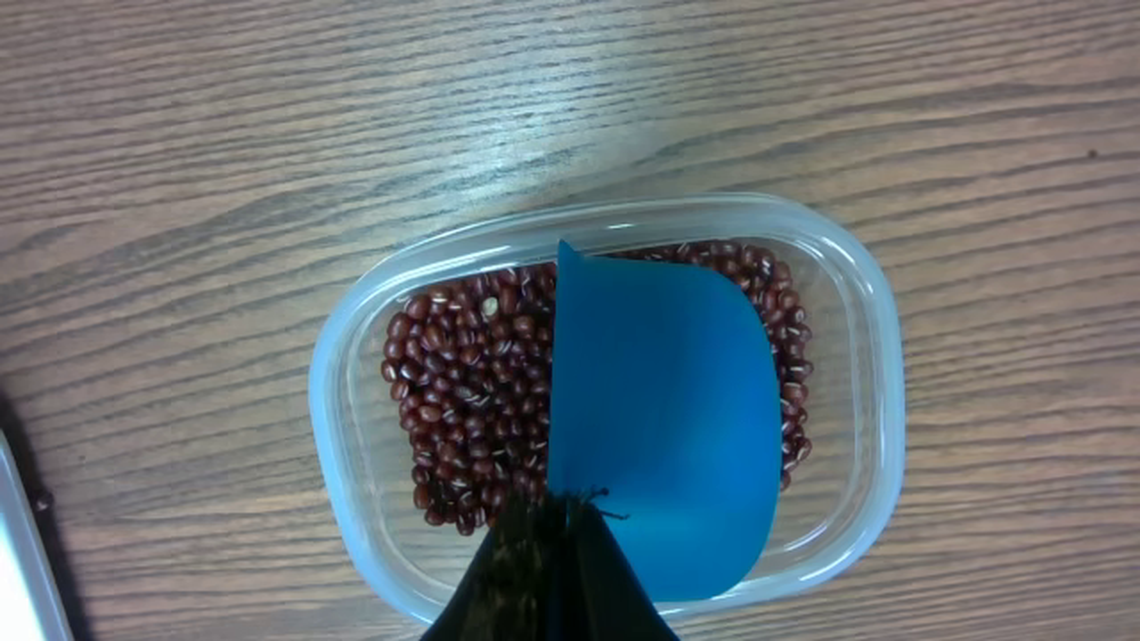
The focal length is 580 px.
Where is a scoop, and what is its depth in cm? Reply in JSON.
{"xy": [667, 390], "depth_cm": 11.0}
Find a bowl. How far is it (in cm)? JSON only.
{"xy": [770, 221], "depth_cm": 14.7}
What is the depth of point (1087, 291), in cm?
22.5
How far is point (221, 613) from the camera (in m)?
0.248
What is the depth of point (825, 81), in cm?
20.7
